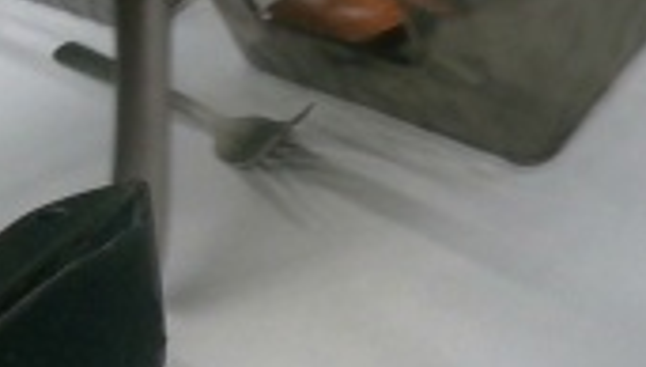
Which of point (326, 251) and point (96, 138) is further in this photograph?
point (96, 138)

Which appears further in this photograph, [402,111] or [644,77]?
[402,111]

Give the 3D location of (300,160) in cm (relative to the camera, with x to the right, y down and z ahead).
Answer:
(-0.6, -0.8, 28.3)

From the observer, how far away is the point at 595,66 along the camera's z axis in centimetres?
24.0

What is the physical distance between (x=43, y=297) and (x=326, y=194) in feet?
0.65

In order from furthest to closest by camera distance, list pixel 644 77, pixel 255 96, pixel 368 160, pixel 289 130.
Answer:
pixel 255 96 → pixel 289 130 → pixel 368 160 → pixel 644 77

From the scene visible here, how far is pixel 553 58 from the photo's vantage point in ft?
0.73

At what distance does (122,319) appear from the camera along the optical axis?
8.3 centimetres

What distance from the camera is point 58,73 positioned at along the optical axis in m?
0.39

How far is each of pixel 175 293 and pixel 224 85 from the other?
10.2 centimetres

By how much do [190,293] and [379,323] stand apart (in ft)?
0.21

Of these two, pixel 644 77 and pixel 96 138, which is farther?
pixel 96 138

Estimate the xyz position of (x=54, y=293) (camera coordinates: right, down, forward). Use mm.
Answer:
(-22, 9, 74)

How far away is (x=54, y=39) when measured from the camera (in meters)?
0.41

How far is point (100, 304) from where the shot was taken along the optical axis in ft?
0.26

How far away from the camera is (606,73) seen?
9.60 inches

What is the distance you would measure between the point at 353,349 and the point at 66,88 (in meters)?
0.21

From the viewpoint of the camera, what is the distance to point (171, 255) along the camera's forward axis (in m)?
0.28

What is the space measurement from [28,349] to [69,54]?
34.5 centimetres

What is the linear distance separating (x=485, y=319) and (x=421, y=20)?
0.08 metres

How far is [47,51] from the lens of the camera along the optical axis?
409mm

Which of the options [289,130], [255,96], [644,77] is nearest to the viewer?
[644,77]

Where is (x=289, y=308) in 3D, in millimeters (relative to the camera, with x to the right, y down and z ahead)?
(-9, 35, 240)
